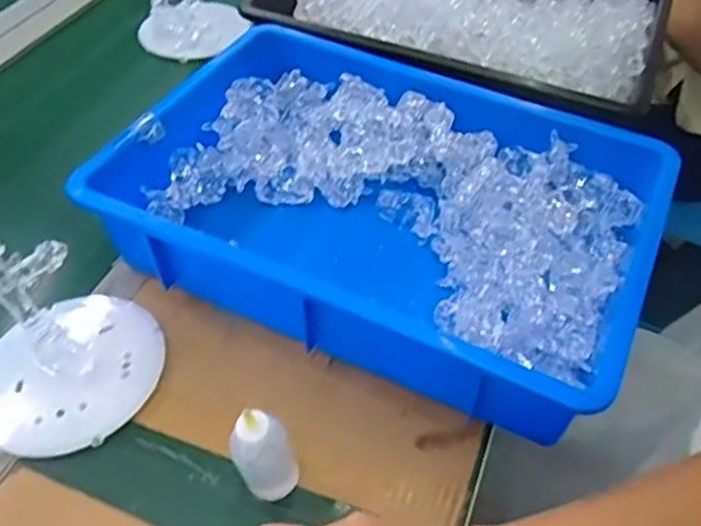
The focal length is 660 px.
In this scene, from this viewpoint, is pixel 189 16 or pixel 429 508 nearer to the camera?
pixel 429 508

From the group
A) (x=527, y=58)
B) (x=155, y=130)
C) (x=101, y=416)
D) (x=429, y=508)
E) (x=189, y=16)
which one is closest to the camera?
(x=429, y=508)

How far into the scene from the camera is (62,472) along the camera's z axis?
1.488 feet

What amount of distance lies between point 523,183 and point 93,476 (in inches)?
15.07

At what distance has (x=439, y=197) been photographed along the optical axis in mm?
575

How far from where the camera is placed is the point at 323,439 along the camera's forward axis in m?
0.466

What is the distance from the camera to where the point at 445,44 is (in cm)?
64.1

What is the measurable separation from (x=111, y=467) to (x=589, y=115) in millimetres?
458

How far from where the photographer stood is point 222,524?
1.414 feet

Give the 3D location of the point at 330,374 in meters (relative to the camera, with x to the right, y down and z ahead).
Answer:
(-0.014, 0.083, 0.497)

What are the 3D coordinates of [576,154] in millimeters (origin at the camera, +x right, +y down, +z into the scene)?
(195, -93, 553)

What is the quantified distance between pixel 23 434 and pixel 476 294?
1.085 ft

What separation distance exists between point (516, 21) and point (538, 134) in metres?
0.146

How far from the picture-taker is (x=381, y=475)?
450 mm

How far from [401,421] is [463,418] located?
1.74 inches

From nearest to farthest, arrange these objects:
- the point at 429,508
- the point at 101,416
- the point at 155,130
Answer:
the point at 429,508 < the point at 101,416 < the point at 155,130

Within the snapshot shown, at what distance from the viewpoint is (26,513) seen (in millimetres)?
439

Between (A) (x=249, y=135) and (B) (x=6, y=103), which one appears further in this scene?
(B) (x=6, y=103)

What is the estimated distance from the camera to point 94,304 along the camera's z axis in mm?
543

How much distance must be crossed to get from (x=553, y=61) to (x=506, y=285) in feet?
0.847

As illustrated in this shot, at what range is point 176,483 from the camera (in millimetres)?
451

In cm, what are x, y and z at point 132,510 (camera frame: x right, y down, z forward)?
(-13.8, 15.7, 43.8)
